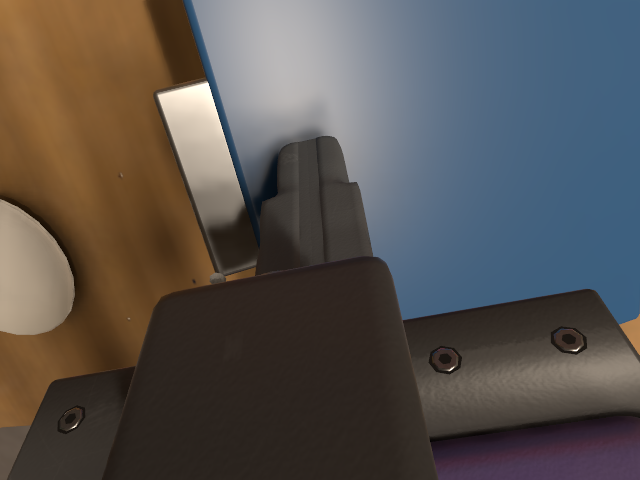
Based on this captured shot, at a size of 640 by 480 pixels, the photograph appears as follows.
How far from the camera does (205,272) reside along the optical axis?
1.096ft

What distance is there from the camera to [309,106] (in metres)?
0.155

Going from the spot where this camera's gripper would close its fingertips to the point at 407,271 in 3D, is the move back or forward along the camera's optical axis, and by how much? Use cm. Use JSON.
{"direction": "forward", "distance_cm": 2.8}

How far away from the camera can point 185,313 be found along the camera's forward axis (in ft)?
0.183

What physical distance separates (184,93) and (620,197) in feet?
0.600

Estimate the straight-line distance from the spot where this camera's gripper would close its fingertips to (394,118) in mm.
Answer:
35

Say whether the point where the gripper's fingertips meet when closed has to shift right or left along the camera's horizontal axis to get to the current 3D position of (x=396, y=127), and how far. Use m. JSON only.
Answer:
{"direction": "right", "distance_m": 0.029}

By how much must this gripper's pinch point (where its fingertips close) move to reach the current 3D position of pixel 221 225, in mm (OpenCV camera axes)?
(-34, 18, 7)

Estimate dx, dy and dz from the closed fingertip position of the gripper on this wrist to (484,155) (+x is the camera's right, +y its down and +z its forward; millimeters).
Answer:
(65, -10, 18)

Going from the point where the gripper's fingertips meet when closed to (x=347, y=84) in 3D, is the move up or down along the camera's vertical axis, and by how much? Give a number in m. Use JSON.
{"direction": "up", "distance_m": 0.030}

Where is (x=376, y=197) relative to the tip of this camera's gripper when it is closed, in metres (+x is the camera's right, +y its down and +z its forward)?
(0.023, 0.007, 0.015)

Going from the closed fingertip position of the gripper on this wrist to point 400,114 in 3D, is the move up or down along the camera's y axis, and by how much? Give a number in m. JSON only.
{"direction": "up", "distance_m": 0.022}

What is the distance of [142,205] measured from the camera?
0.318 metres

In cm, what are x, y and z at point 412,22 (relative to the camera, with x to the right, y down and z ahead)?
(3.1, -7.3, 15.3)

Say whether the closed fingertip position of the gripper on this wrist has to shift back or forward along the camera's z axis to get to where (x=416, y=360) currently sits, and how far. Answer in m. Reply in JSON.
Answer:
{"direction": "back", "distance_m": 0.088}

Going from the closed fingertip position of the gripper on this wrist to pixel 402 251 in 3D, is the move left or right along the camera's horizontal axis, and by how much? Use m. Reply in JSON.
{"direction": "right", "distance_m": 0.034}

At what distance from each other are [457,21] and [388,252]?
8.6cm

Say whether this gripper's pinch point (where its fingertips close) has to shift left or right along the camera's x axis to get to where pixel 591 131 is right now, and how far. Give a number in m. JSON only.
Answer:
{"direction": "right", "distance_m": 0.110}

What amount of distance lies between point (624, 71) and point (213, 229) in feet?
0.554

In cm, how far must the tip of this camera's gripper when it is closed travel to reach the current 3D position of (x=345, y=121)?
2.2
